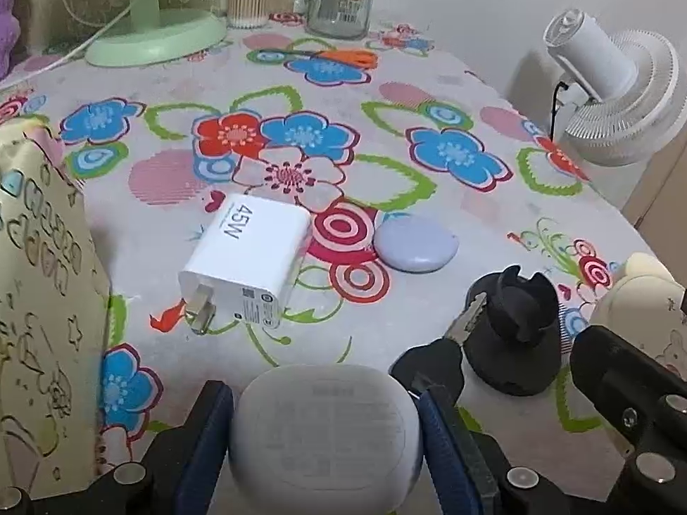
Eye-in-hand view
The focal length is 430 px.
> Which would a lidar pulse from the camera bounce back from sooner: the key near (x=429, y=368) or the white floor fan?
the key
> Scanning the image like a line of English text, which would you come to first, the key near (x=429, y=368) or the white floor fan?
the key
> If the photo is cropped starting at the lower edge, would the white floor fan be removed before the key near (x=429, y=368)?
no
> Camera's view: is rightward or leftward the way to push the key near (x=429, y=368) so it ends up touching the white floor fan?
rightward
